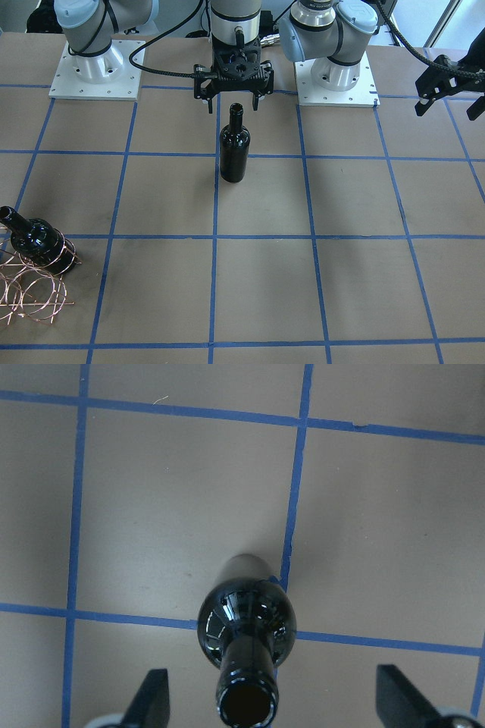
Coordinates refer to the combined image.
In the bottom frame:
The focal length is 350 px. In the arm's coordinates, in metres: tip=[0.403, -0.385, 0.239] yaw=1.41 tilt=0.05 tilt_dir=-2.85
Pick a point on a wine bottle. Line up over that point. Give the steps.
Wine bottle: at (242, 619)
Going straight down, the gripper lands at: (268, 659)
Error right in the image ≈ -0.014 m
Error up in the image ≈ 0.007 m
Image right, in the arm's axes = (cos(yaw), sin(yaw)) = (cos(1.41), sin(1.41)) = (0.160, 0.987)
Image up, in the arm's axes = (-sin(yaw), cos(yaw)) = (-0.987, 0.160)
Move = error right · image right + error up · image up = -0.014 · (0.160, 0.987) + 0.007 · (-0.987, 0.160) = (-0.009, -0.013) m
New position = tip + move = (0.403, -0.385) + (-0.009, -0.013) = (0.394, -0.398) m
Length of the move = √((-0.009)² + (-0.013)²) = 0.016 m
Already lined up (within 0.02 m)? 0.016 < 0.02, so yes
